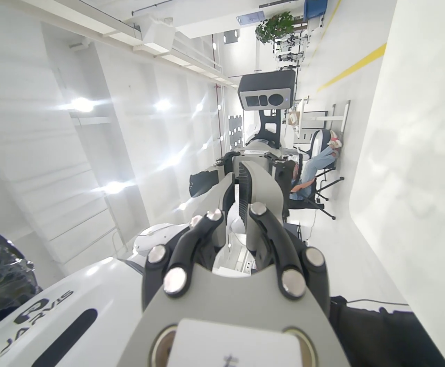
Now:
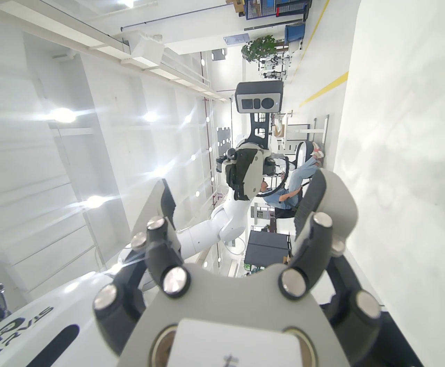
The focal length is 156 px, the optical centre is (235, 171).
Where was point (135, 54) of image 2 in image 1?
[146, 39]
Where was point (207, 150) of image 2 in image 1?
[219, 139]
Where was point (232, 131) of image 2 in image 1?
[244, 120]
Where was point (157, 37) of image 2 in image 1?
[168, 20]
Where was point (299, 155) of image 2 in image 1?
[315, 145]
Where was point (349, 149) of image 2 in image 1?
[380, 141]
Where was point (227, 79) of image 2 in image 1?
[240, 63]
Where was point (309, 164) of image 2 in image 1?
[325, 154]
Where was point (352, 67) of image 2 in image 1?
[389, 43]
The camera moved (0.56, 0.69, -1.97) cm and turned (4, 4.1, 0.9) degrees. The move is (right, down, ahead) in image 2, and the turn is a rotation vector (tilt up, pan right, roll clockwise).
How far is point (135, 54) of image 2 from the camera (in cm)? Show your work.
In image 1: (146, 39)
Lens distortion: small
With the camera's turn undone = (146, 39) rotated by (-4, -4.1, -0.9) degrees = (134, 53)
Parallax in x = 134 − 135 = -1 px, too small to triangulate
Estimated depth ≈ 430.3 cm
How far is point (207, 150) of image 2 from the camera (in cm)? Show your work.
In image 1: (219, 139)
Lens distortion: small
With the camera's turn undone = (219, 139) rotated by (-4, -4.1, -0.9) degrees = (207, 150)
Parallax in x = 207 − 207 = 0 px, too small to triangulate
Estimated depth ≈ 737.5 cm
